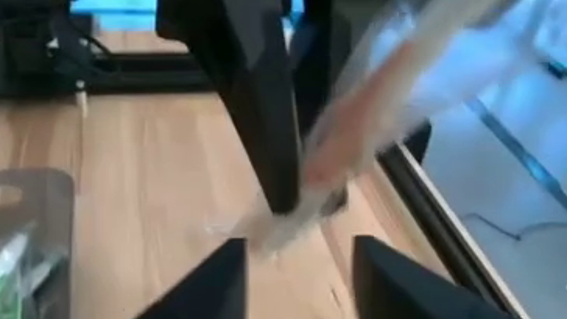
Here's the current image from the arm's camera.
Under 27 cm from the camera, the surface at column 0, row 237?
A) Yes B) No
B)
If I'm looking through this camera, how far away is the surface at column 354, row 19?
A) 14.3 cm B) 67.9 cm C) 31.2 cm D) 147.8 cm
A)
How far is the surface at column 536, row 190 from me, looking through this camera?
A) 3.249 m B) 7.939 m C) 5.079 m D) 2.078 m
D)
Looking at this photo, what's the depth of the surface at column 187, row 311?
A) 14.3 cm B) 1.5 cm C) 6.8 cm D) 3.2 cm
C)
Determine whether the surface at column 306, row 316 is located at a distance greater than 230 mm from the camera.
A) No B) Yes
B)
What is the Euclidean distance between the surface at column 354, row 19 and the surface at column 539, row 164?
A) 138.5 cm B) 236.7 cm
B)
